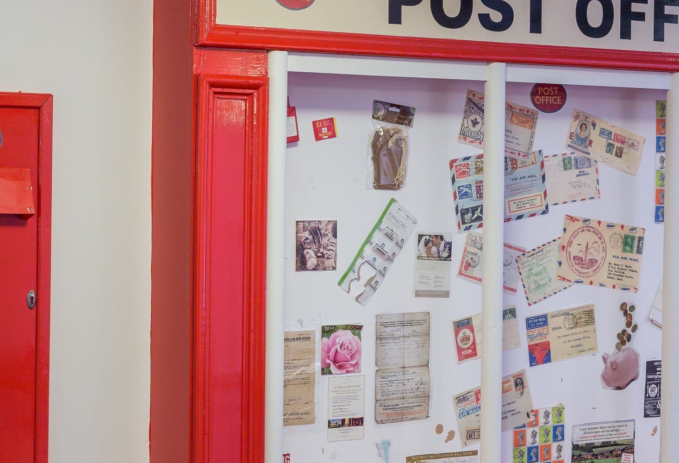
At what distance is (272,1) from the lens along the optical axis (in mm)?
2839

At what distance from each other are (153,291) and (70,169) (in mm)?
387

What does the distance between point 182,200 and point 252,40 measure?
447mm

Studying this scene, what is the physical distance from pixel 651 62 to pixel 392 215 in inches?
36.4

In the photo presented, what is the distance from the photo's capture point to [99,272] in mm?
2938

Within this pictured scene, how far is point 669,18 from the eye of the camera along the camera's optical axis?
3.26 metres

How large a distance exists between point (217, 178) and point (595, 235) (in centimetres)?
123

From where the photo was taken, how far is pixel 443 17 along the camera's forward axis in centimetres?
301

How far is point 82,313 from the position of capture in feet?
9.60

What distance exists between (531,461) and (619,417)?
1.09 feet

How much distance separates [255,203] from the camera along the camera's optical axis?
287 cm

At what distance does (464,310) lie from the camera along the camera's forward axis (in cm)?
320

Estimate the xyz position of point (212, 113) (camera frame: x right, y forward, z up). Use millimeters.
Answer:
(-319, 2810, 299)

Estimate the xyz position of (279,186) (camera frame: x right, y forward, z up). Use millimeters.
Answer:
(-156, 2884, 117)

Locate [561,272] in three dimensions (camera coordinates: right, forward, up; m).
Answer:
(0.68, 3.31, -0.13)

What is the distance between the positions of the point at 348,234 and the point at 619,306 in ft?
3.07

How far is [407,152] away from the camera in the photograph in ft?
10.2

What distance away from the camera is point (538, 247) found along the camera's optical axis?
3288 mm
